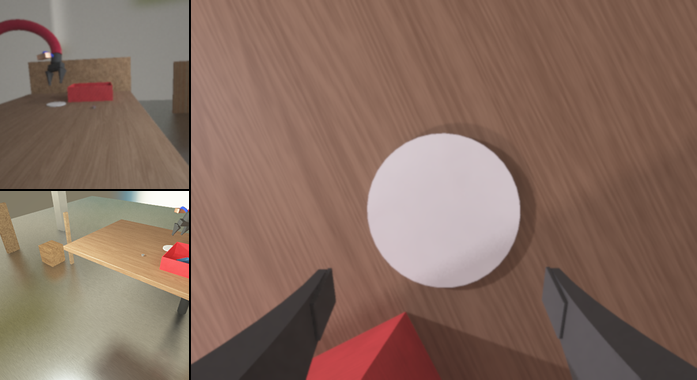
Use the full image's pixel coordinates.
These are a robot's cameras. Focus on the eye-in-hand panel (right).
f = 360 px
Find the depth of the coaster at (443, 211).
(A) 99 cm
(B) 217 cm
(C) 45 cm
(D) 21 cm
D
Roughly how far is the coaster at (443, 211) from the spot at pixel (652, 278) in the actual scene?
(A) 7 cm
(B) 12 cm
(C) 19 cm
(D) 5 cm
B
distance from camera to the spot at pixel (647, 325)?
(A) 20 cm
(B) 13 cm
A
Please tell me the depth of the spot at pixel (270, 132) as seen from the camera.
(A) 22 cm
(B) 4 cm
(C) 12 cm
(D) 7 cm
A
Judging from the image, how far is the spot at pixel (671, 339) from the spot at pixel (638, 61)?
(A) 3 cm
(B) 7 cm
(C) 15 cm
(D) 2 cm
C
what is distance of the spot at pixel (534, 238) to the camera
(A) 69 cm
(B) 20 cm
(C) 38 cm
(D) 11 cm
B
